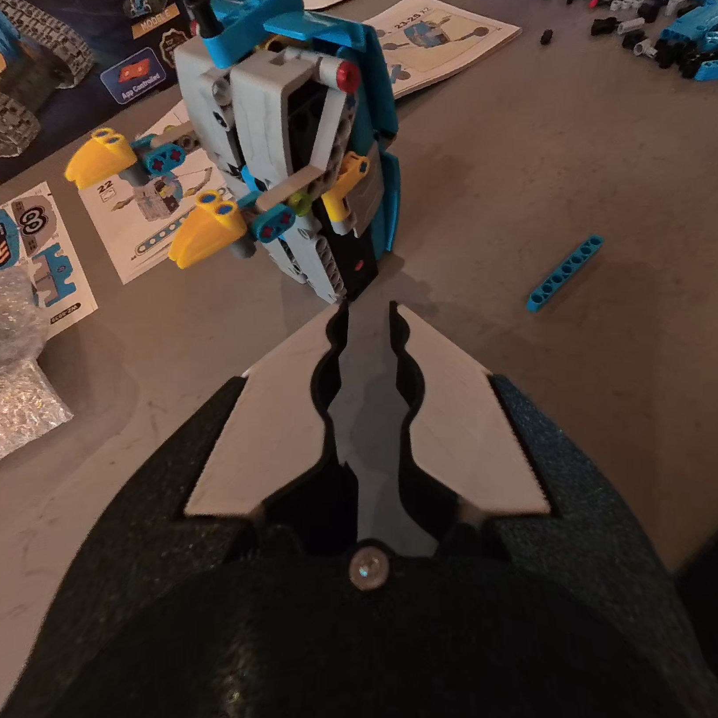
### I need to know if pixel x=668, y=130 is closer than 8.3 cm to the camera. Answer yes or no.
No

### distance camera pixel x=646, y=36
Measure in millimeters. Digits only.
242

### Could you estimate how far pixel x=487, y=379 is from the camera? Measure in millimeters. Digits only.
92

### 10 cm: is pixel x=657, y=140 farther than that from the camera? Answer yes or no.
Yes

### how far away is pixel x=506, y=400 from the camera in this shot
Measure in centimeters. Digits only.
8.6

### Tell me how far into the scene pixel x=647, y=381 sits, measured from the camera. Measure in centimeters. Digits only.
15.4

